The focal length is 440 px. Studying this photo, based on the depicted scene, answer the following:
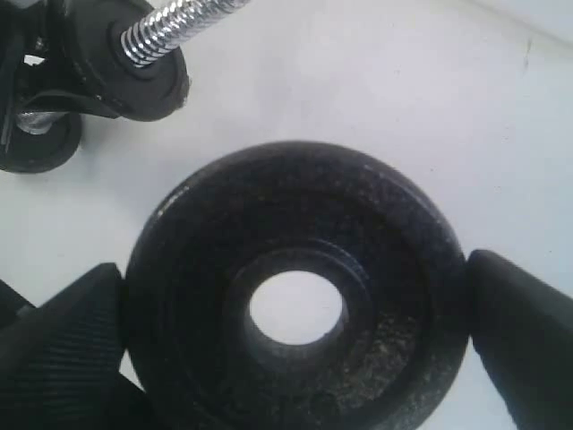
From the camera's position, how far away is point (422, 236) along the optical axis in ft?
0.325

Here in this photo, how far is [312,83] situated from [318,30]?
0.135ft

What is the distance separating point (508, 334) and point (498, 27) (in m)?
0.264

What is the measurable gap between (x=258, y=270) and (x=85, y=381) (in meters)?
0.041

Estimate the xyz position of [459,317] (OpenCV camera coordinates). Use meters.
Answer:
(0.040, 0.028, 0.102)

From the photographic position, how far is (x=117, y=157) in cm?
40.0

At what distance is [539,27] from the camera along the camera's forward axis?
285 millimetres

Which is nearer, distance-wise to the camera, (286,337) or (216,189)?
(216,189)

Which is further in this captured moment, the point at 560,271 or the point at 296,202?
the point at 560,271

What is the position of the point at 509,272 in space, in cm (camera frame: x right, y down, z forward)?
(4.7, 1.6, 9.3)

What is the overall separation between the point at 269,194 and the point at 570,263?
0.249m

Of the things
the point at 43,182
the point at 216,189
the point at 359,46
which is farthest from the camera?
the point at 43,182

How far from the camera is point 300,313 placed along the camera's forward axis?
13.11 inches

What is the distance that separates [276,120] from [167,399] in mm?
266

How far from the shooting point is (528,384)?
0.083 meters

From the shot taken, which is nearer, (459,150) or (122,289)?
(122,289)

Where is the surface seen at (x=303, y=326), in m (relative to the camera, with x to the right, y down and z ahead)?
(0.013, 0.101, 0.336)

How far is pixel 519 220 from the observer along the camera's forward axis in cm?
28.1

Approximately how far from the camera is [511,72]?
0.948 ft

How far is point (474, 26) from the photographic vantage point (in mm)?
298

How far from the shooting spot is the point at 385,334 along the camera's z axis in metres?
0.103

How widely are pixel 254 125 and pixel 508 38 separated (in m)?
0.186

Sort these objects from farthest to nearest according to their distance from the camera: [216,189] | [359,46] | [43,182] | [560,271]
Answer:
1. [43,182]
2. [359,46]
3. [560,271]
4. [216,189]
